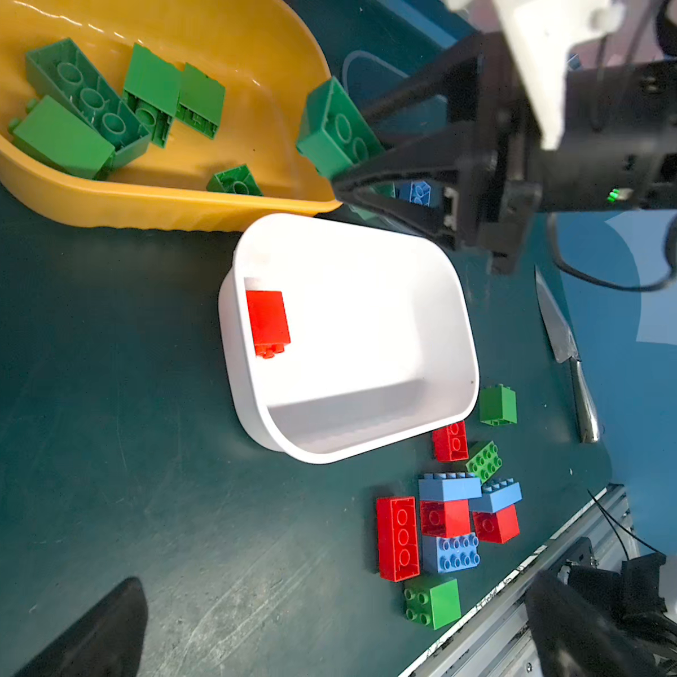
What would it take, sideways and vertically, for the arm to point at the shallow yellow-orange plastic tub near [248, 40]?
The horizontal and vertical correction to target the shallow yellow-orange plastic tub is 6.5 centimeters left and 17.1 centimeters up.

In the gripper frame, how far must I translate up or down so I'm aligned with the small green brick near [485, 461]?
The up/down move of the end effector in its own frame that lines it up with the small green brick near [485, 461] is 19.1 centimeters down.

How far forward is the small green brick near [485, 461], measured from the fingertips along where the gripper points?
The remaining forward travel before the fingers are even with the small green brick near [485, 461] is 27.9 centimeters.

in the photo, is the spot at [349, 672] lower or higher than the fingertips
The spot at [349, 672] is lower in the photo.

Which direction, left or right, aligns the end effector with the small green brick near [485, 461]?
With the gripper as reference, the small green brick near [485, 461] sits to the right.

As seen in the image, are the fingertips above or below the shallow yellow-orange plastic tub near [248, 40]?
The fingertips appear below the shallow yellow-orange plastic tub near [248, 40] in the image.

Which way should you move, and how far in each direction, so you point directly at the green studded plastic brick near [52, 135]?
In the wrist camera view, aligning the jaws with the green studded plastic brick near [52, 135] takes a move of 15.4 centimeters left and 10.3 centimeters up.

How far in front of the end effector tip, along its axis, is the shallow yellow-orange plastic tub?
Depth-wise, along the approach, the shallow yellow-orange plastic tub lies in front of the fingers by 31.4 centimeters.

